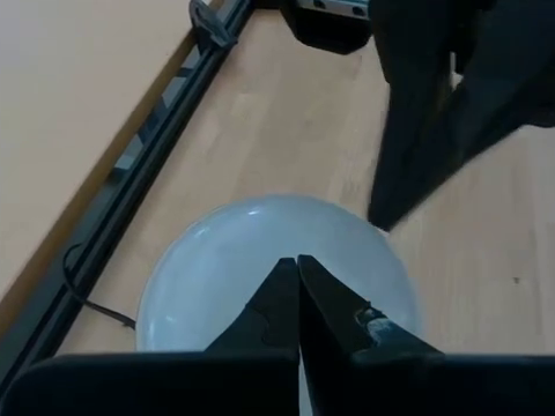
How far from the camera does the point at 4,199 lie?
38.4 cm

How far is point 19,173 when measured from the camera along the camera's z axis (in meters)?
0.40

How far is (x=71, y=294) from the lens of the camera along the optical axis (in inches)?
11.84

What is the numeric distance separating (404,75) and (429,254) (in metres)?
0.21

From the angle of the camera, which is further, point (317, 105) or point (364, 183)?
point (317, 105)

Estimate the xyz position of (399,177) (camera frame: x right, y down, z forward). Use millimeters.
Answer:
(43, -11, 133)

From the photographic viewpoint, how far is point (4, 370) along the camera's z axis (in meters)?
0.27

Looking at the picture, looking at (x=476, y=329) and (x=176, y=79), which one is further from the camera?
(x=176, y=79)

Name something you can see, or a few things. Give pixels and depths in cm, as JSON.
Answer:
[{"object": "black frame rail", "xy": [156, 127], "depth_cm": 40.1}, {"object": "globe", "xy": [237, 266], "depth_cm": 12.8}]

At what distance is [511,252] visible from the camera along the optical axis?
0.31 meters

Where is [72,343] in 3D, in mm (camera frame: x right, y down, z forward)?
(-166, 110, 293)

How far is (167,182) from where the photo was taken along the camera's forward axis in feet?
1.24

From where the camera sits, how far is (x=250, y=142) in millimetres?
398

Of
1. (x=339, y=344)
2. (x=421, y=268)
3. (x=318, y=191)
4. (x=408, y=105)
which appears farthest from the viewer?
(x=318, y=191)

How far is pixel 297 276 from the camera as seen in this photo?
91mm

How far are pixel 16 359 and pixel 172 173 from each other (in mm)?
207

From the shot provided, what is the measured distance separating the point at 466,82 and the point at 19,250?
0.39 m

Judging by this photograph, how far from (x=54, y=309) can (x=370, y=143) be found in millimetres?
325
